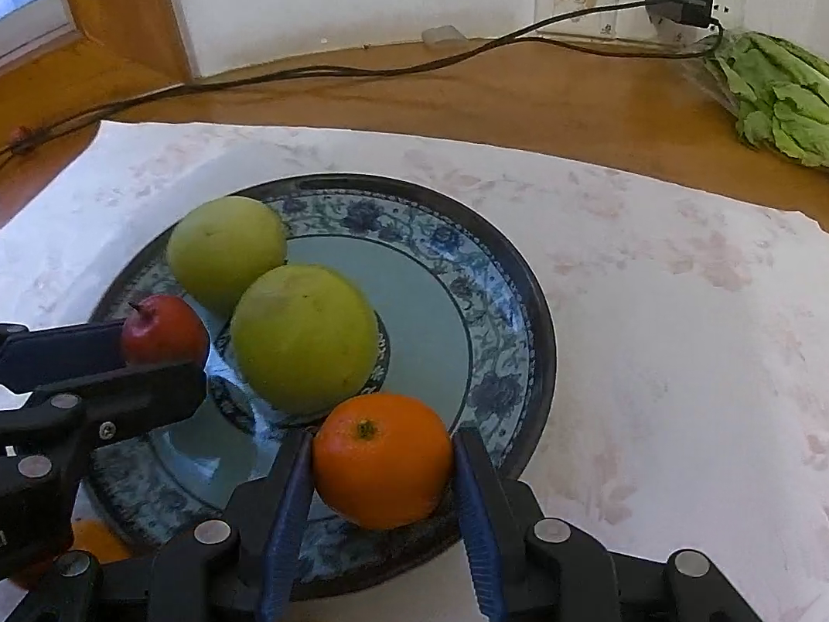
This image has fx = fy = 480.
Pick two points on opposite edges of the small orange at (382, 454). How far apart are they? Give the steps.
Physical size ≈ 3.4 cm
Edge pixels: (382, 393), (382, 529)
Apparent size = 529 − 393 = 136 px
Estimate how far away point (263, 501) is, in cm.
8.9
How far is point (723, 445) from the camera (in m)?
0.136
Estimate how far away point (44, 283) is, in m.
0.215
